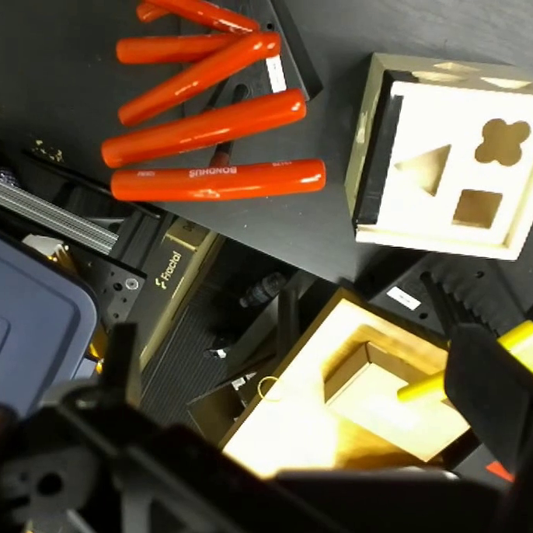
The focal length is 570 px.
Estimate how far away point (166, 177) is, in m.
0.338
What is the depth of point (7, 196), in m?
0.661
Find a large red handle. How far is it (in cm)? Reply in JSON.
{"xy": [222, 125], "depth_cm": 34.3}
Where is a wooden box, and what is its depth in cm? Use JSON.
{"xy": [464, 125], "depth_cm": 46.0}
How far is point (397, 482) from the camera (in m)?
0.095
